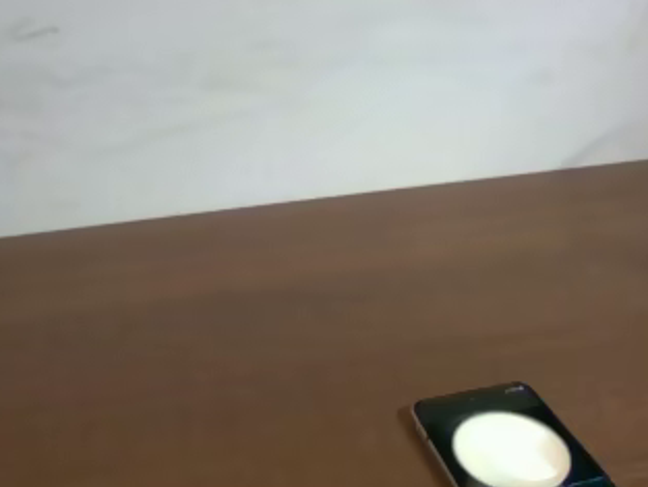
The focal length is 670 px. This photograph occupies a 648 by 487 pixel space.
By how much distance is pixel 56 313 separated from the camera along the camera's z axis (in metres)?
0.467

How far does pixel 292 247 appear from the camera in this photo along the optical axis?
0.558 m

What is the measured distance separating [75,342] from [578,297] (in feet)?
1.141

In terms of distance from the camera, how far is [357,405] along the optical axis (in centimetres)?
37.7

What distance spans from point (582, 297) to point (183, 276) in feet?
0.960

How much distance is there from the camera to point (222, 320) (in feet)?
1.508

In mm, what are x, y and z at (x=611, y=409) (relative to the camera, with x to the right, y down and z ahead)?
(158, 92, 374)

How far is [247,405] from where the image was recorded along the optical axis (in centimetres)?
37.7

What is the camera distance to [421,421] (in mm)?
357

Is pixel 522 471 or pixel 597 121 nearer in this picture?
pixel 522 471

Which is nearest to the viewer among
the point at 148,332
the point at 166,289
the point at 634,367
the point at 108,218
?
the point at 634,367

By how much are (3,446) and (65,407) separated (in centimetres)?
4.0

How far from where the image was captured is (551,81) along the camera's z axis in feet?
2.176

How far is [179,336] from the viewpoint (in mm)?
441

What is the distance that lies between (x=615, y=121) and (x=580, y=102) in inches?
1.90

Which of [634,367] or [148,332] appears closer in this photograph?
[634,367]

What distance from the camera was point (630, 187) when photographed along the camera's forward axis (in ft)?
2.174

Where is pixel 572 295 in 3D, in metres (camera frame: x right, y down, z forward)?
(0.175, 0.038, 0.485)

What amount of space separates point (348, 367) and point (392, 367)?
2.6 centimetres

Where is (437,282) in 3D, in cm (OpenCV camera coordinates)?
(8.3, 3.0, 50.2)

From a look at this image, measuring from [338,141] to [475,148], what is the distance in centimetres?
13.9

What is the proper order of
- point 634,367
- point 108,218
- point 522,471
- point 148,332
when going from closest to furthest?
1. point 522,471
2. point 634,367
3. point 148,332
4. point 108,218

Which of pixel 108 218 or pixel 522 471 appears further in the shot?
pixel 108 218
